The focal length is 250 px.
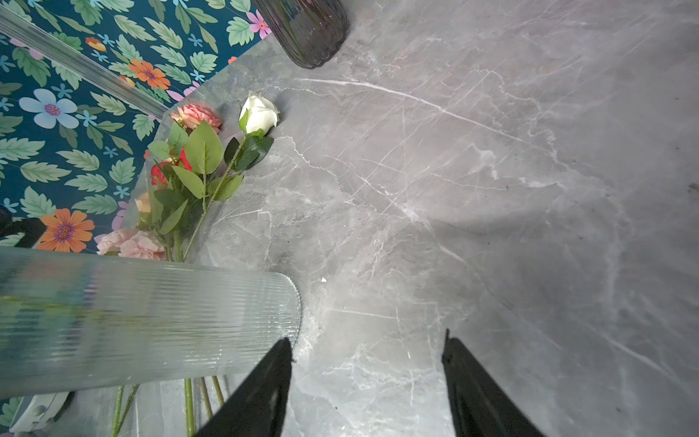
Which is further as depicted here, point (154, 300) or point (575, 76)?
point (575, 76)

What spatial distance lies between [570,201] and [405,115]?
156mm

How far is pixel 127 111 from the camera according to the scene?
2.317 ft

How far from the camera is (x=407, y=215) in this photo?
214 millimetres

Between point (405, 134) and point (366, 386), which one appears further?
point (405, 134)

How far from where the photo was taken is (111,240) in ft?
1.260

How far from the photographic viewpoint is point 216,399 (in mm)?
256

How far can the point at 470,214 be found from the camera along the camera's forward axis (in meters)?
0.188

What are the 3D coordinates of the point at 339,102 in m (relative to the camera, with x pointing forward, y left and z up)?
(0.315, 0.033, 0.131)

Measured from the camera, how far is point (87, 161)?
622 millimetres

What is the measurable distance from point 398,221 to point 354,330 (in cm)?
9.4

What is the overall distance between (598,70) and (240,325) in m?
0.318

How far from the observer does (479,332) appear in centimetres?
16.1

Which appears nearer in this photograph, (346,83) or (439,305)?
(439,305)

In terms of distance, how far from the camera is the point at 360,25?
34.9 centimetres

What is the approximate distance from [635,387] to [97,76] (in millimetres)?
1064

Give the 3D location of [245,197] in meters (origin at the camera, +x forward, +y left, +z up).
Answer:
(0.354, 0.174, 0.018)
